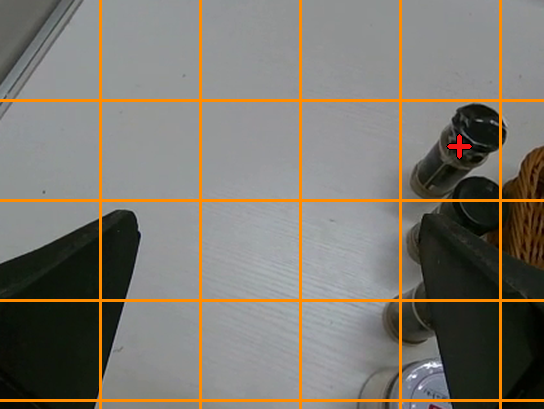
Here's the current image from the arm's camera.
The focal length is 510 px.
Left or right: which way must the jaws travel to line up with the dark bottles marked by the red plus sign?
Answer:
right
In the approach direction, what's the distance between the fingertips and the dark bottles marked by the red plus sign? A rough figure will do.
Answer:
17 centimetres
